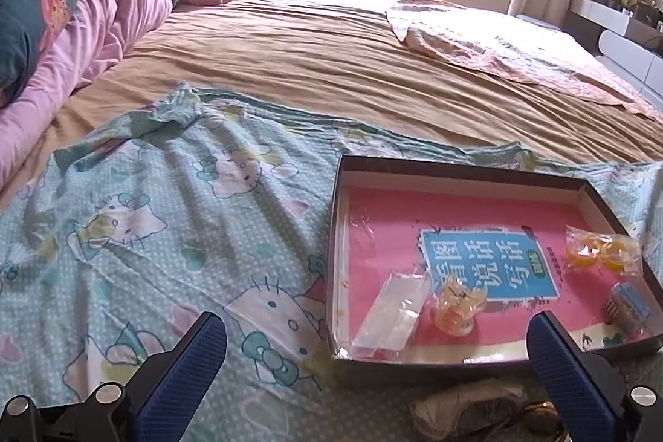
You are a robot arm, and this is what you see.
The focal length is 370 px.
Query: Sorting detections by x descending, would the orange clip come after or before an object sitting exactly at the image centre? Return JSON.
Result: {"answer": "before"}
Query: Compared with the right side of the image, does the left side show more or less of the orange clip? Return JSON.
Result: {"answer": "less"}
